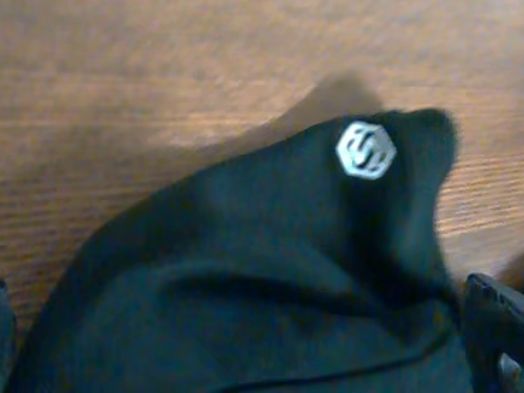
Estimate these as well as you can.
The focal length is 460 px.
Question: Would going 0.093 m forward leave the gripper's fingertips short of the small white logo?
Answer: No

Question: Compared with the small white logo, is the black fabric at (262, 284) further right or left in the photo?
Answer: Left

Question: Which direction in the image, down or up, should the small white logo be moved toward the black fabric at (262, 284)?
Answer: Down

